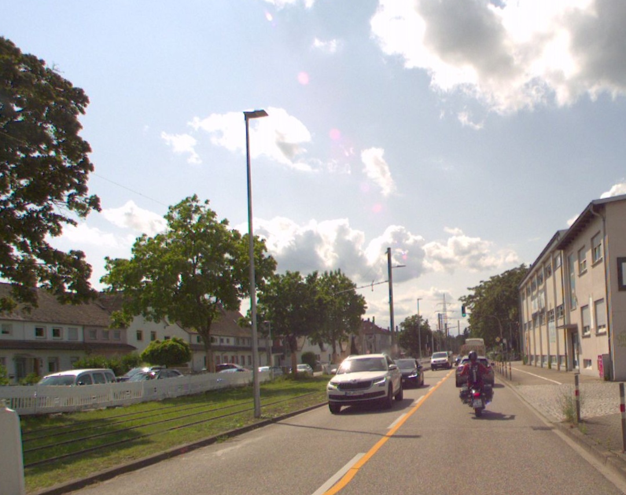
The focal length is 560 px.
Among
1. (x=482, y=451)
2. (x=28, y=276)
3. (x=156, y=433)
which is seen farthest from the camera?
(x=28, y=276)

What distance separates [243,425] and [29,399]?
10.1 m

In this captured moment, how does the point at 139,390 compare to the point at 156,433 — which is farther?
the point at 139,390

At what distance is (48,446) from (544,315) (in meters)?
35.9

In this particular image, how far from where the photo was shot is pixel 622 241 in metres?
21.4

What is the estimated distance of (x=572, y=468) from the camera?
646 cm

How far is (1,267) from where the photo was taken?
72.7 ft

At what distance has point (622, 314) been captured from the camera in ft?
68.5

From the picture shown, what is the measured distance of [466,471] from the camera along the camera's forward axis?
6747 mm

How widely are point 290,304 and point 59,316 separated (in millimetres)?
19354

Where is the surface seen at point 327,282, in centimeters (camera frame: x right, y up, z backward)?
(220, -405, -6779)

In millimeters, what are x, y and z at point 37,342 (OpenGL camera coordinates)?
(-20366, -7665, -49458)

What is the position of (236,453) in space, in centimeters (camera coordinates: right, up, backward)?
(-133, -363, -1028)

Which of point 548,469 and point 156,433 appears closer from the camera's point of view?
point 548,469

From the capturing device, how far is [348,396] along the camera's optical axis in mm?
16268

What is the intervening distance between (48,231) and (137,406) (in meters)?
7.36

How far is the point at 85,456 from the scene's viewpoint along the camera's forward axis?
11482 mm

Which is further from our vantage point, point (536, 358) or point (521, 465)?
point (536, 358)

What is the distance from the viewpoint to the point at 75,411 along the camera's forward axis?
23021 mm

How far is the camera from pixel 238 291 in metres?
36.4

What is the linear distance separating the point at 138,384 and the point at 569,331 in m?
22.7

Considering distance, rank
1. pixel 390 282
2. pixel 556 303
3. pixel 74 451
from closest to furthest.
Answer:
pixel 74 451 → pixel 556 303 → pixel 390 282

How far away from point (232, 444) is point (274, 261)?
24968 millimetres
